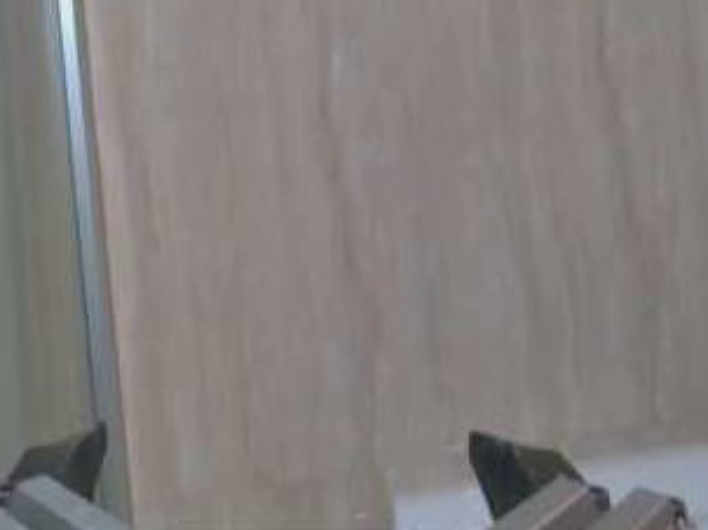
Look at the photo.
Input: How far is it from the surface at [355, 144] over to the surface at [127, 212]? (in cm)
Output: 34.1
Input: In this picture, how far from the camera is the surface at [516, 235]? (in cm)
Output: 110.3
Input: How far away from the viewer does the surface at [355, 144] sit? (in cm)
Output: 109.2
Input: How far is the surface at [195, 29] from the surface at [516, 235]? (in cm)
Output: 51.3
Input: In the actual world, the surface at [144, 73] is how far from the surface at [223, 444]? (in cm)
Output: 42.4
Input: Find the distance between the surface at [195, 29] and the camera. (in cm)
Output: 108.5
Input: What's the camera's distance to the surface at [127, 212]? (in cm)
Output: 108.5
Input: camera to the surface at [608, 254] distance pls
(in cm)
Output: 111.0
